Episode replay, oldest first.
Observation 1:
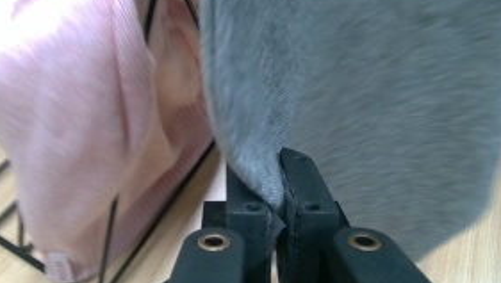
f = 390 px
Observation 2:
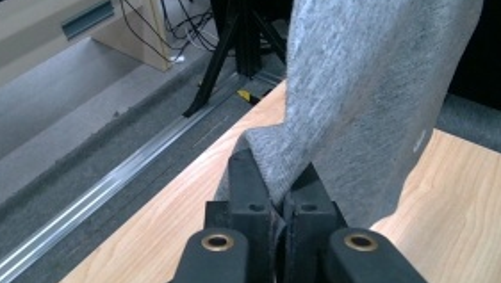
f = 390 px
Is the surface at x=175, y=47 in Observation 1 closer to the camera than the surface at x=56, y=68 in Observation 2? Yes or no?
yes
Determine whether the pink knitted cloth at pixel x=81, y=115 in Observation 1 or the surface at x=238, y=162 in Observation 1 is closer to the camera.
the surface at x=238, y=162 in Observation 1
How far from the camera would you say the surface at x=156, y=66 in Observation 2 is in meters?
around 1.748 m
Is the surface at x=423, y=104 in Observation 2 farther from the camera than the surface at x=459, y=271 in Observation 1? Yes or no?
no
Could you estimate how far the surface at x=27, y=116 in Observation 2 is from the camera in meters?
around 1.551 m
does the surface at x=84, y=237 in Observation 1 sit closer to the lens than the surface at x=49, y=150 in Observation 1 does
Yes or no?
no
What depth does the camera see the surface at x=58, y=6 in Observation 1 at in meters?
around 0.135 m
